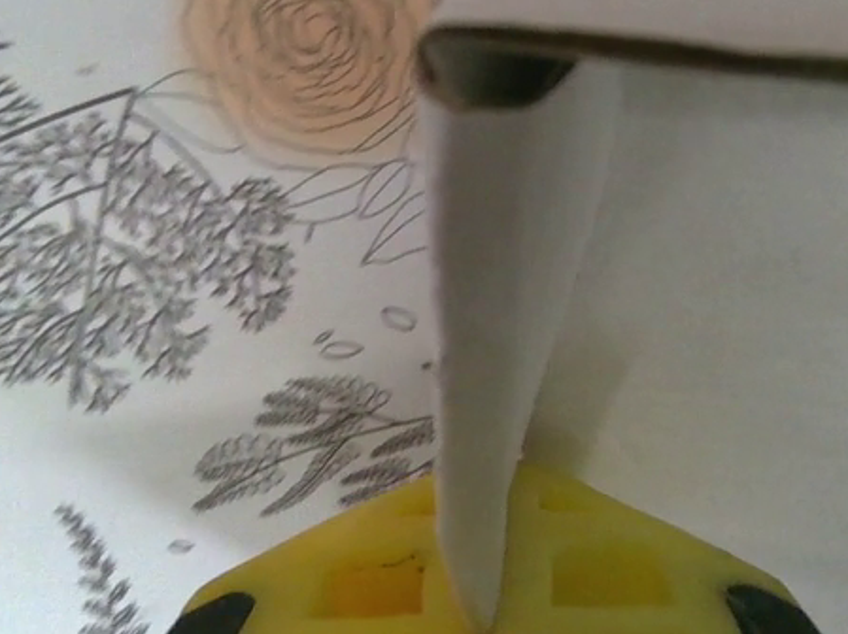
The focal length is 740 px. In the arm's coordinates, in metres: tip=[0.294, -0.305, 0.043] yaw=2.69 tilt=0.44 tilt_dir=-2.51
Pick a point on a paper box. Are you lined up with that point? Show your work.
Paper box: at (754, 170)
Spot straight below the gripper: (452, 436)
Error right in the image ≈ 0.046 m
Error up in the image ≈ 0.042 m
Image right, in the arm's axes = (cos(yaw), sin(yaw)) = (cos(2.69), sin(2.69)) = (-0.900, 0.436)
Image up, in the arm's axes = (-sin(yaw), cos(yaw)) = (-0.436, -0.900)
Move = error right · image right + error up · image up = 0.046 · (-0.900, 0.436) + 0.042 · (-0.436, -0.900) = (-0.060, -0.018) m
Goal = tip + move = (0.294, -0.305) + (-0.060, -0.018) = (0.234, -0.323) m
Length of the move = √((-0.060)² + (-0.018)²) = 0.063 m
Lined up (within 0.02 m)? 0.063 ≥ 0.02, so no
